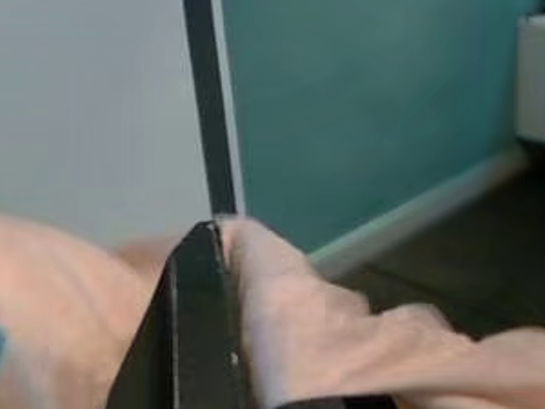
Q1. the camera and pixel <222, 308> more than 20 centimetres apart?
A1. No.

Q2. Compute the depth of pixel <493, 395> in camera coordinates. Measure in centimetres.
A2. 8.6 centimetres.

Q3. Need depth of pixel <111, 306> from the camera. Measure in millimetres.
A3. 99 millimetres.

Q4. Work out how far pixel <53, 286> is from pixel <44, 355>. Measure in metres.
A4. 0.013 metres.

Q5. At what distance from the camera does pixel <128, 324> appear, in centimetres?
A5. 9.6 centimetres.

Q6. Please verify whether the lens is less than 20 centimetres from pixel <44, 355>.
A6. Yes.

